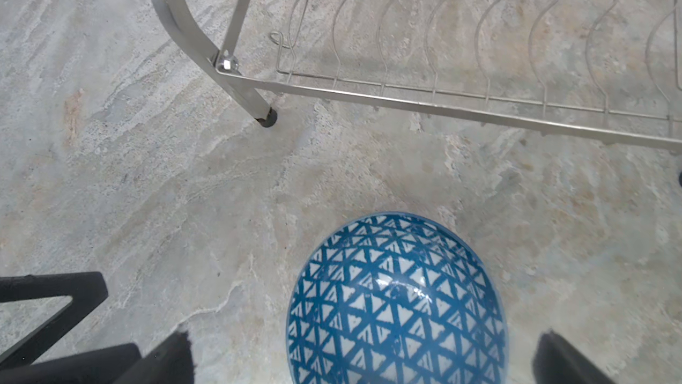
The separation between the fingertips and the blue floral bowl at (397, 323) measures 8.8 centimetres.
To line up with the dish rack at (507, 93), the gripper must shift right.
